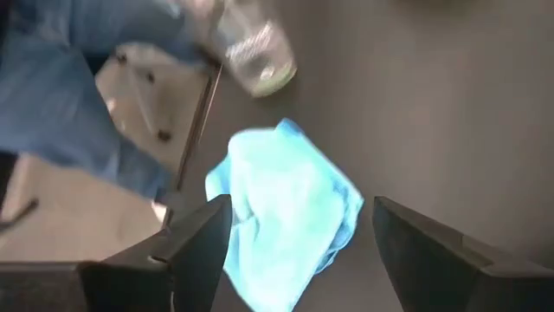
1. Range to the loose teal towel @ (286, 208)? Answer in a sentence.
In this image, the depth of the loose teal towel @ (286, 208) is roughly 29.0 cm.
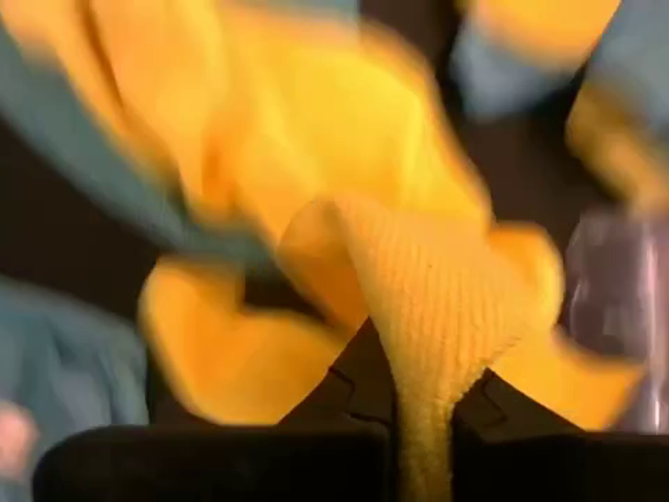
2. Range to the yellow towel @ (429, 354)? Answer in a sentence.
In this image, the depth of the yellow towel @ (429, 354) is roughly 7.9 cm.
